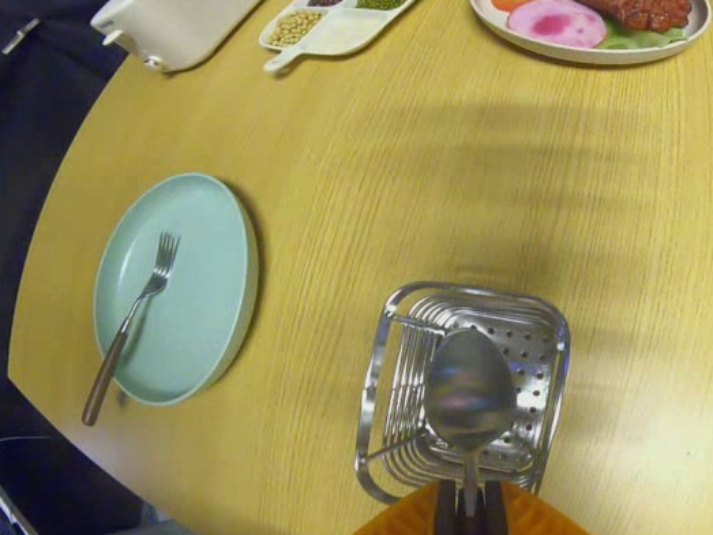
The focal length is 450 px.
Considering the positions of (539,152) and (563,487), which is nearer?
(563,487)

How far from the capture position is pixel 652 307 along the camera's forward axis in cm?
21.0

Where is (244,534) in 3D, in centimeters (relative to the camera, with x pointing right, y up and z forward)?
(-10.5, -23.1, 28.8)

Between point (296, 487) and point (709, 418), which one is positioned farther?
point (296, 487)

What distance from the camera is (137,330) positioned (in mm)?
375

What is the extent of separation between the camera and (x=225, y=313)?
333mm

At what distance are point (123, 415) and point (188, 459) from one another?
0.102 meters

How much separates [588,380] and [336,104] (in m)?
0.308

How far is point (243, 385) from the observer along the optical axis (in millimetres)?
318

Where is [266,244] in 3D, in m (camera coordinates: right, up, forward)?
(-0.070, 0.021, 0.343)

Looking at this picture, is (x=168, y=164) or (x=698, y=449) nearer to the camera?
(x=698, y=449)

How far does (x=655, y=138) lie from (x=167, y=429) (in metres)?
0.454

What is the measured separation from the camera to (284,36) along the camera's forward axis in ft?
1.332

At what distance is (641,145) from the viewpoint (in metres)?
0.237

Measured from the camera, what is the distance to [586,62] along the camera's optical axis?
0.258 meters

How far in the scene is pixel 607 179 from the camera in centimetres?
24.2

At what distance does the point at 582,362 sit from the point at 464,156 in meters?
0.173
